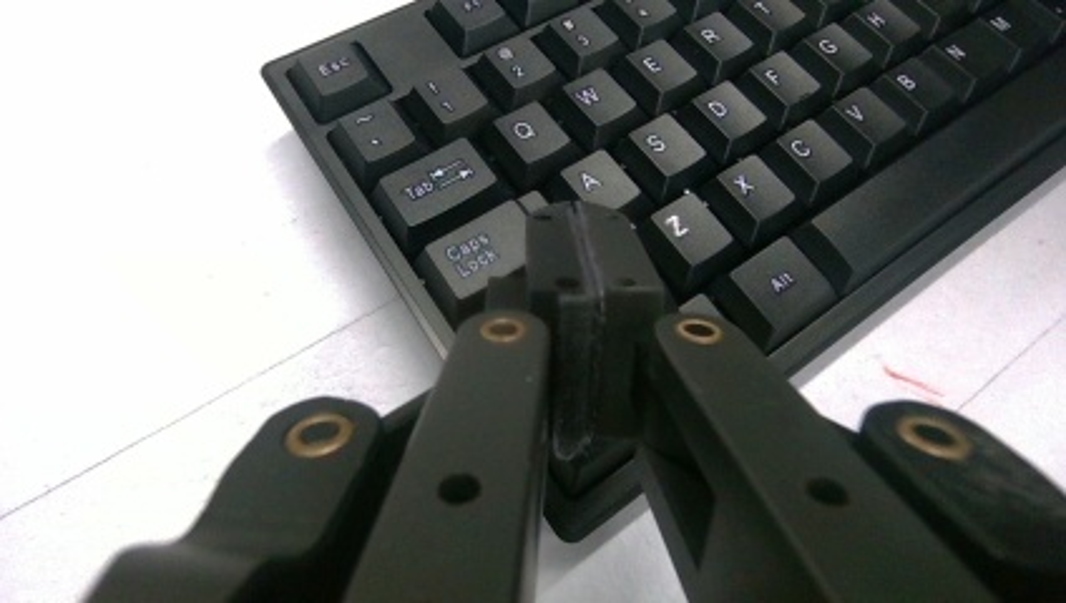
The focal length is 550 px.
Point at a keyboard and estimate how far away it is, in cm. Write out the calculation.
Position in the image: (808, 136)
Opposite edges: (333, 187), (1032, 187)
Apparent size = 1032 - 333 = 699 px
True size: about 16.2 cm
Distance from the camera = focal length * true size / apparent size = 550 * 16.2 / 699 = 12.7 cm
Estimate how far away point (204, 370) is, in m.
0.114
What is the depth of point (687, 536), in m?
0.067
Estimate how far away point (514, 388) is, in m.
0.064
